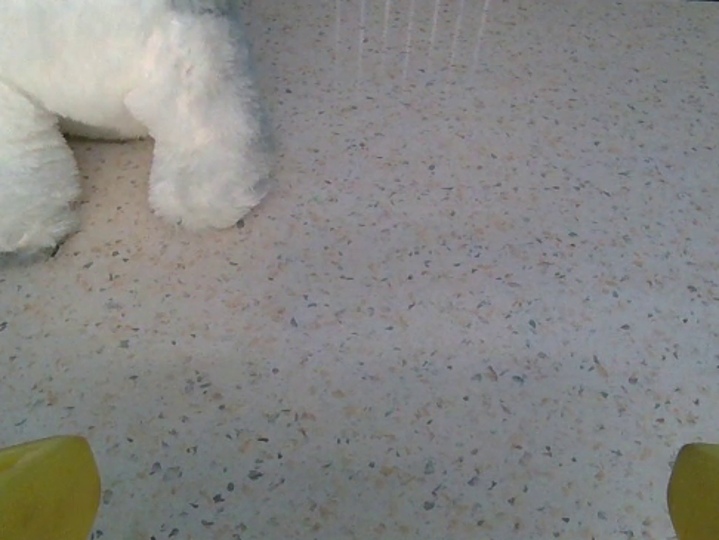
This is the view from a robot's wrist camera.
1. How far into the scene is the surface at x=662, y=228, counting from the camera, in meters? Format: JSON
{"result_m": 0.256}
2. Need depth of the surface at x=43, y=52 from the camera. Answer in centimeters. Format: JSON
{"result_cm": 19.6}
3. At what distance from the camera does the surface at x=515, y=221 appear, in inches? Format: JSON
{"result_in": 10.1}
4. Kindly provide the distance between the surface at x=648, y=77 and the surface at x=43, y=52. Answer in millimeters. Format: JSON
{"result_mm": 326}
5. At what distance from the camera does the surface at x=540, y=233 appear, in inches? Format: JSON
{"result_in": 9.9}
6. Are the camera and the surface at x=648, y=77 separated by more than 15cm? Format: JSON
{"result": true}
